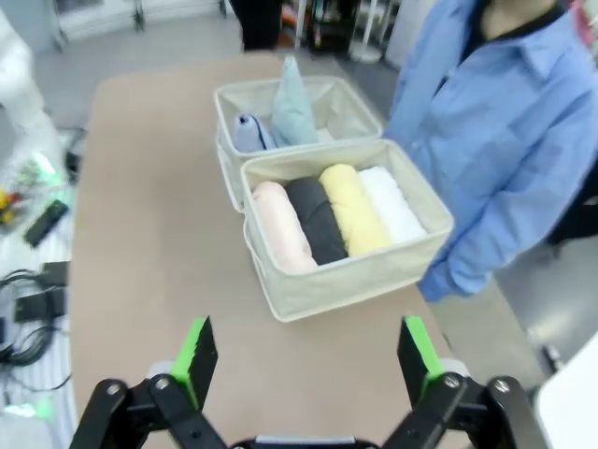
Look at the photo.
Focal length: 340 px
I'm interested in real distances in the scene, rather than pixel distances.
The straight-line distance between pixel (91, 247) and pixel (435, 135) is 27 in.
From the viewpoint of this photo, pixel (309, 400) is 17 in away.
The range from the camera to pixel (47, 301) is 23 in.
The vector from pixel (191, 383) to pixel (574, 346) has a length of 86 in.
From where the picture was taken, pixel (91, 247) is about 22 in away.
